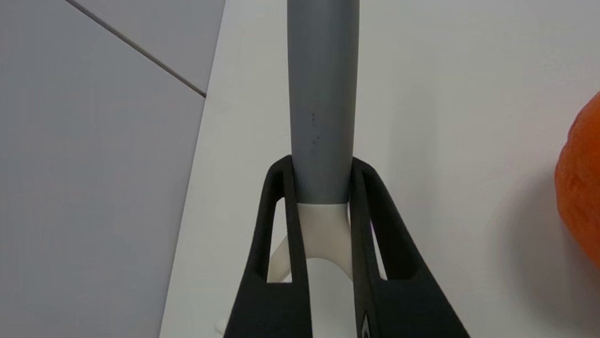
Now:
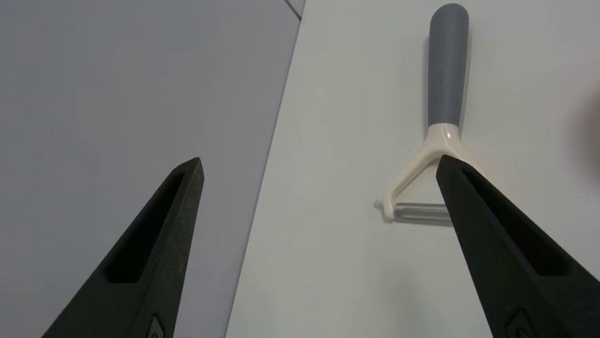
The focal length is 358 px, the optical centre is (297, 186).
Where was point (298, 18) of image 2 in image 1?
[202, 96]
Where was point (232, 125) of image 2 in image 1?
[121, 236]
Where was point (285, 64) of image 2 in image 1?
[193, 147]
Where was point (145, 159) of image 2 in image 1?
out of view
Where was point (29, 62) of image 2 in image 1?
out of view
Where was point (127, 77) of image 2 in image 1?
out of view
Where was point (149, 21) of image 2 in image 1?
out of view
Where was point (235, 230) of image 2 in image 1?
out of view
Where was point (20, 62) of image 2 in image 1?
out of view
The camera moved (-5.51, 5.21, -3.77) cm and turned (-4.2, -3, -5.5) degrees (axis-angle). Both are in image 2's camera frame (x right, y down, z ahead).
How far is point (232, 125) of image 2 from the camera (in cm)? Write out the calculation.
Match in image 1: (121, 236)
Lens distortion: small
Without the rotation = (121, 236) rotated by (4.2, 3, 5.5) degrees = (142, 193)
Shift in x = 142 - 232 = -90 px
Pixels from centre = 142 - 297 = -155 px
Depth = (focal length × move right - pixels from centre × move ahead) / shift = (358 × (-5.51) - (-155) × (-3.77)) / (-90) = (-1972.58 - 584.35) / (-90) = -2556.93 / (-90) = 28.4 cm
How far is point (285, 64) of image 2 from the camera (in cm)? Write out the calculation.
Match in image 1: (193, 147)
Lens distortion: small
Without the rotation = (193, 147) rotated by (4.2, 3, 5.5) degrees = (217, 112)
Shift in x = 217 - 285 = -68 px
Pixels from centre = 217 - 297 = -80 px
Depth = (focal length × move right - pixels from centre × move ahead) / shift = (358 × (-5.51) - (-80) × (-3.77)) / (-68) = (-1972.58 - 301.6) / (-68) = -2274.18 / (-68) = 33.4 cm
